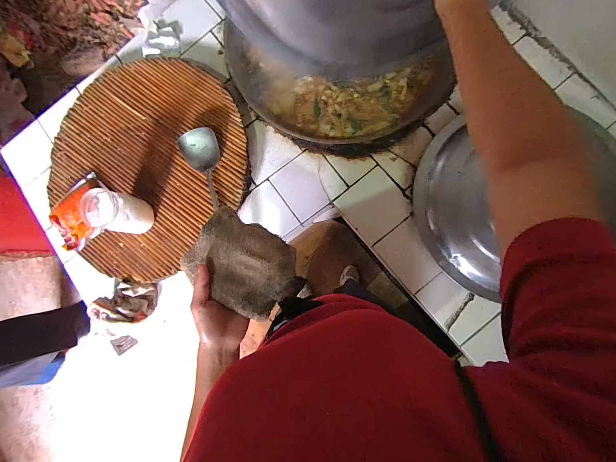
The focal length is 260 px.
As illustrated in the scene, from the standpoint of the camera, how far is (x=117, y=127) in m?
0.692

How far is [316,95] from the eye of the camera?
28.78 inches

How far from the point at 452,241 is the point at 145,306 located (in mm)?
770

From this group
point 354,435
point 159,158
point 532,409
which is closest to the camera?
point 532,409

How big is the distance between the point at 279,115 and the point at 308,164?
175mm

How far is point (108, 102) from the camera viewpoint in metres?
0.697

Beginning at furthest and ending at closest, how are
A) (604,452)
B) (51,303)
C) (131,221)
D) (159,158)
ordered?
(51,303)
(159,158)
(131,221)
(604,452)

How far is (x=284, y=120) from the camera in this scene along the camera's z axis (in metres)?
0.724

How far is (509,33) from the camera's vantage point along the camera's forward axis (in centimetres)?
66.7

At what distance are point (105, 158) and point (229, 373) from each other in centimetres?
69.3

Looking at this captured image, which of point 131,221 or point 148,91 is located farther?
point 148,91

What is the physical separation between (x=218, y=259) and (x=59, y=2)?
2.324 meters

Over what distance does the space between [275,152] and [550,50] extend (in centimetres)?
72.7

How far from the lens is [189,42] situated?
736mm

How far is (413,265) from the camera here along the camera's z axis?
25.06 inches

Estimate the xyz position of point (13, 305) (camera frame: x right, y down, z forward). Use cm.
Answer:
(-180.8, 45.6, 160.0)

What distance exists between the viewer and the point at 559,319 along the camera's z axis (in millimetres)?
171

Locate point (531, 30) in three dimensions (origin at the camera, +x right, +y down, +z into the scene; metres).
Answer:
(0.562, -0.504, 0.656)

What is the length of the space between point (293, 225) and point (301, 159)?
0.575 ft

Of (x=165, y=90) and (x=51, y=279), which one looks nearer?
(x=165, y=90)

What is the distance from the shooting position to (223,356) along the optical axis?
0.369m

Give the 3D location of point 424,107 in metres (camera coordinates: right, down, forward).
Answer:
(0.308, -0.326, 0.688)
